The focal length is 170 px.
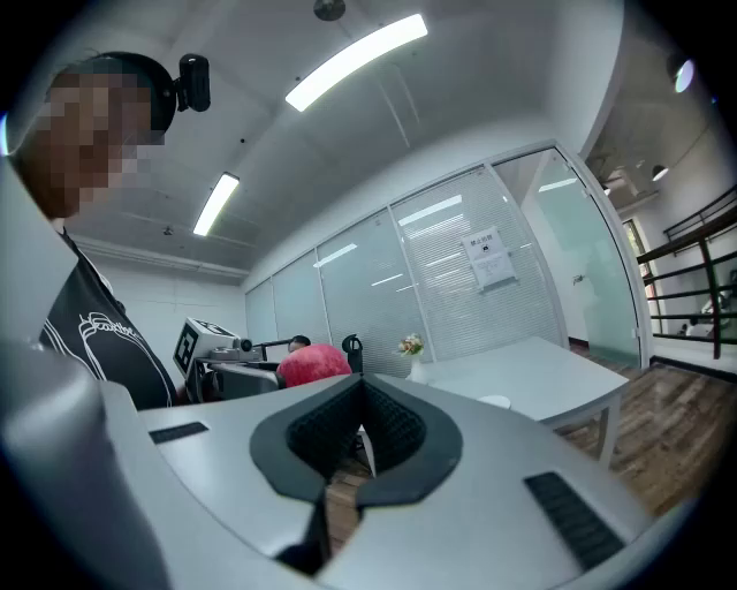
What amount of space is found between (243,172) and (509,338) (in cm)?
396.3

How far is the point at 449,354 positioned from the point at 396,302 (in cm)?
68.5

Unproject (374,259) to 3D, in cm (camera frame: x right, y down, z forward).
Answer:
(9.0, -32.0, 186.9)

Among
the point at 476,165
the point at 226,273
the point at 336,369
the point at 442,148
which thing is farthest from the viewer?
the point at 226,273

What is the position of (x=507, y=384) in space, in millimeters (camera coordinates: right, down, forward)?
(619, 419, 584)

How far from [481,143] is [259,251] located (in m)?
4.08

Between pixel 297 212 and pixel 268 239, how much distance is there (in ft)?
2.99

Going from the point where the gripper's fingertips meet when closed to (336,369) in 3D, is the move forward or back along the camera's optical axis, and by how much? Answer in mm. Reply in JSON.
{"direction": "forward", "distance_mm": 50}

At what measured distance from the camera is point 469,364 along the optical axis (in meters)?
1.04

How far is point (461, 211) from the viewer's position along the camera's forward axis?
145.2cm

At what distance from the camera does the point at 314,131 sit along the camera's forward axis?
1.89 m

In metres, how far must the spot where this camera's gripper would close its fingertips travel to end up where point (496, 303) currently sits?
1.56

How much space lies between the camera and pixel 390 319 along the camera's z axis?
1696 millimetres

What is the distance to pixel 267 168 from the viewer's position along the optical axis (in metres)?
2.21

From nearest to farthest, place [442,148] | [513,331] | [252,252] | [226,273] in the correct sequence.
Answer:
1. [513,331]
2. [442,148]
3. [226,273]
4. [252,252]

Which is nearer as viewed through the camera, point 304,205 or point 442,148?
point 442,148

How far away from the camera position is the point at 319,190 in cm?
252.4

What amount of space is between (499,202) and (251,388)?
1.97 meters

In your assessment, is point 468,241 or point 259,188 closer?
point 468,241

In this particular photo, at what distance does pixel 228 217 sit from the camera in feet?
9.09

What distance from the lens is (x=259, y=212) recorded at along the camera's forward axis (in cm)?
295.3

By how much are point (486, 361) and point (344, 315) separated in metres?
1.46

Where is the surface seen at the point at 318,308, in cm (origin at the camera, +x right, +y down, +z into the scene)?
(-62.4, 24.6, 219.9)

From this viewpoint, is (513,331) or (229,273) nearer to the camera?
(513,331)

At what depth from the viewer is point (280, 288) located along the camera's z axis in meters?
2.70

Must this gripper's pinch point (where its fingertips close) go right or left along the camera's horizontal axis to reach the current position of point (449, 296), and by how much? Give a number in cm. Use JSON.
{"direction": "right", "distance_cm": 73.7}

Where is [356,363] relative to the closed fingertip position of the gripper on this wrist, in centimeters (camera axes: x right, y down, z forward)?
(-7.8, 57.0, 128.1)
